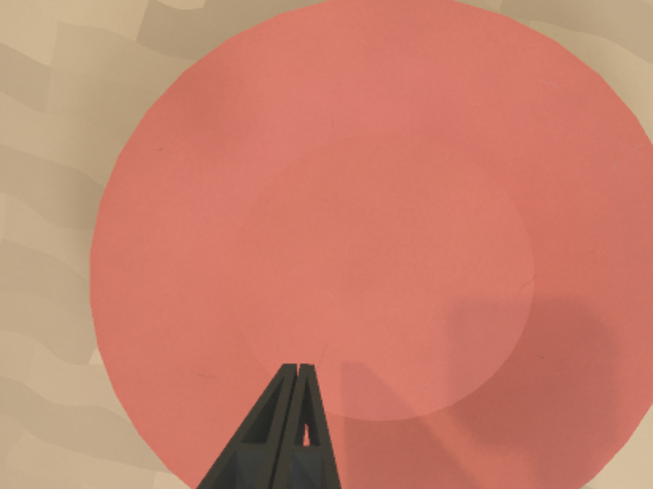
Give me the range from the camera to the plate at (394, 262).
1. 0.157 m
2. 0.109 m
3. 0.226 m
4. 0.076 m
=> 1
Guess how far point (393, 35) is from the lens.
1. 0.044 m
2. 0.129 m
3. 0.026 m
4. 0.075 m
=> 2
What distance separates point (309, 23) from the camera?
1. 0.071 m
2. 0.126 m
3. 0.224 m
=> 2
